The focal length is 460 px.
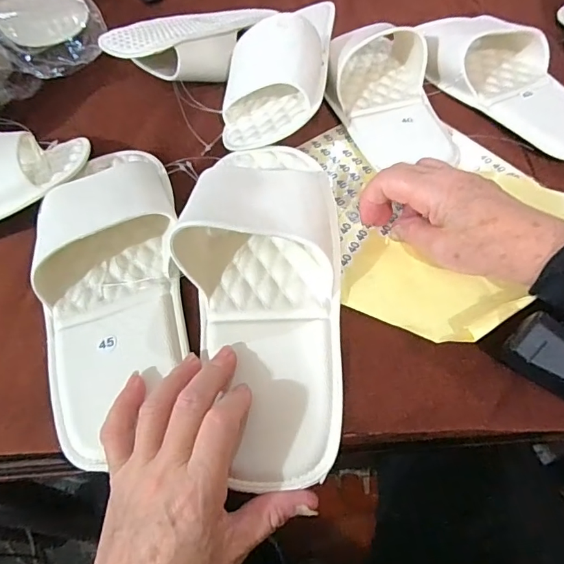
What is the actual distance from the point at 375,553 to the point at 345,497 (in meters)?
0.076

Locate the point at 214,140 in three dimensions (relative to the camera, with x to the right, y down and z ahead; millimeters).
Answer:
(-63, -134, 431)

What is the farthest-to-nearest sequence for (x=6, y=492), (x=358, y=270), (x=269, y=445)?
(x=6, y=492) → (x=358, y=270) → (x=269, y=445)

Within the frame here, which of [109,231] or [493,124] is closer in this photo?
[109,231]

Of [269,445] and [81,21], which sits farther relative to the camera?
[81,21]

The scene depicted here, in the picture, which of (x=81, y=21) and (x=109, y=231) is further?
(x=81, y=21)

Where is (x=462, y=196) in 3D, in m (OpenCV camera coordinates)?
(0.115, -0.054, 0.289)

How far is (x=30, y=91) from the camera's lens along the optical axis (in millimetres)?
490

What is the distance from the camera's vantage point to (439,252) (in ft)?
0.995

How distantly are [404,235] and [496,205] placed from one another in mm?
71

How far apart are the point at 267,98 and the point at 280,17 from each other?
0.224ft

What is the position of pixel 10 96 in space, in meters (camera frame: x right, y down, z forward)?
(-0.284, -0.194, 0.478)

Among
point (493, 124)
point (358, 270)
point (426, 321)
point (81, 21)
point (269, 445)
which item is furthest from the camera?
point (81, 21)

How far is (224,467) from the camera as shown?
237 mm

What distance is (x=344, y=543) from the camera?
501 millimetres

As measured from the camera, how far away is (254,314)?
1.034ft

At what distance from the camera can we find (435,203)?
29.4cm

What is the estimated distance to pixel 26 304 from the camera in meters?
0.359

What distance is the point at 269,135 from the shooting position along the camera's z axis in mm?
392

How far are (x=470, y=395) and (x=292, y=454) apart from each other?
0.386 ft

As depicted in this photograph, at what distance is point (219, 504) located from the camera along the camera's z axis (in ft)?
0.763

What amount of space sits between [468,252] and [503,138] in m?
0.175

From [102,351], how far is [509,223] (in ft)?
0.898
